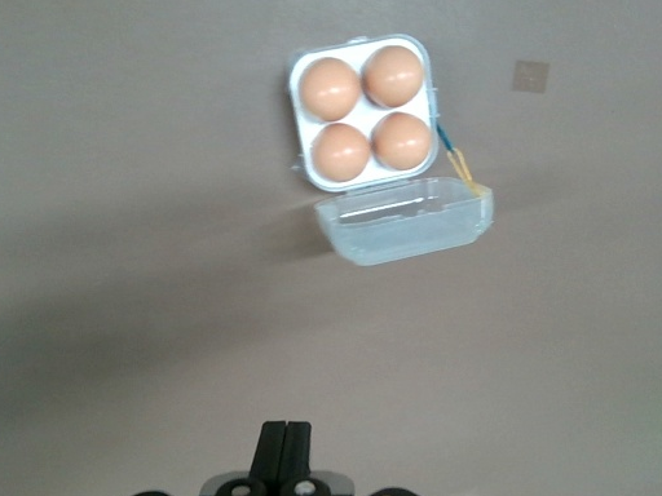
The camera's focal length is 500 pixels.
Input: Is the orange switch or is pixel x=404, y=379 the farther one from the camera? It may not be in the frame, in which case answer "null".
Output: null
Input: Checking: how far is pixel x=354, y=48 from my camera right now?
Output: roughly 13.9 inches
Input: Which is closest to the camera between pixel x=141, y=420 and pixel x=189, y=69?
Output: pixel x=189, y=69
